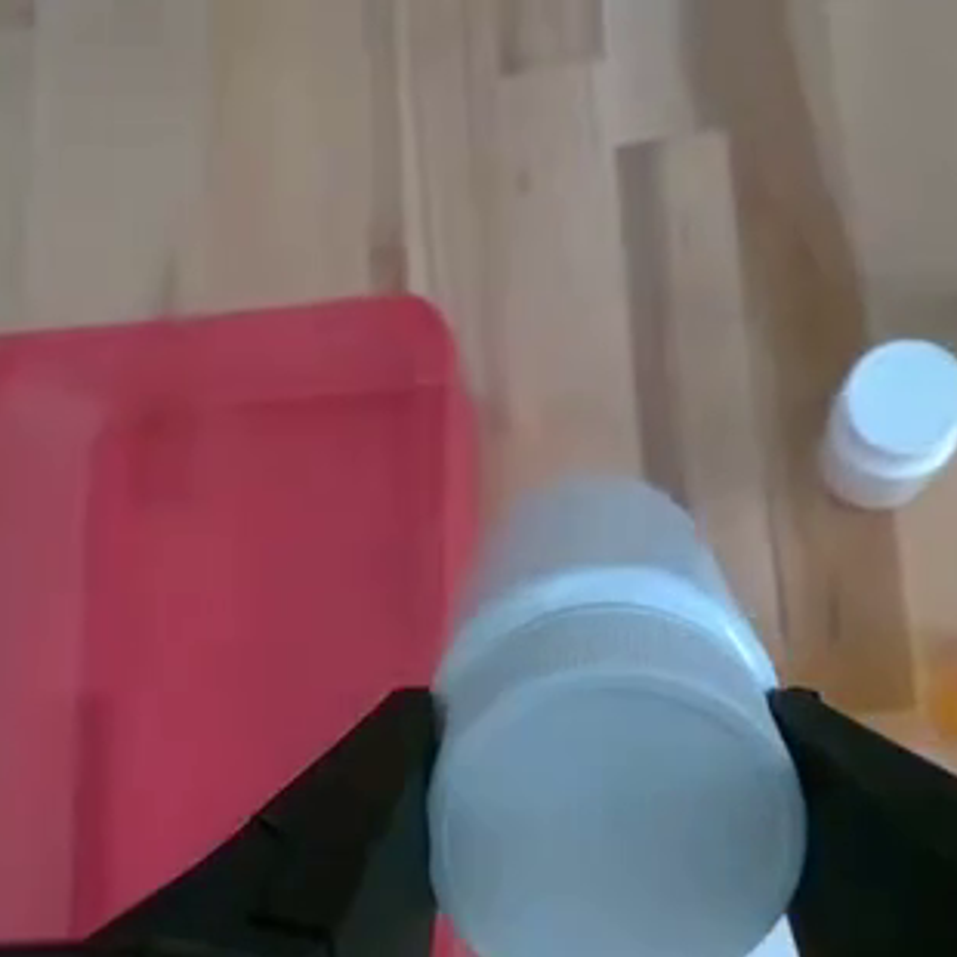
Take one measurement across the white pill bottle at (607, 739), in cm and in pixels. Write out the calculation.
Physical size ≈ 3.0 cm
Edges: (442, 739), (782, 739)
Size in the image = 782 − 442 = 340 px
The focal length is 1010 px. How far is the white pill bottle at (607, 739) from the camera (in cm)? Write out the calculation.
Distance from the camera = focal length × physical size ÷ size in the image = 1010 × 3.0 ÷ 340 = 8.9 cm
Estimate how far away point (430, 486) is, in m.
0.393
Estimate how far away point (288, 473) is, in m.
0.405
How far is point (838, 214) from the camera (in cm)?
38.1
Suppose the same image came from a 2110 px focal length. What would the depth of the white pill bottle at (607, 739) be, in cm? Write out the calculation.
Distance from the camera = focal length × physical size ÷ size in the image = 2110 × 3.0 ÷ 340 = 18.6 cm
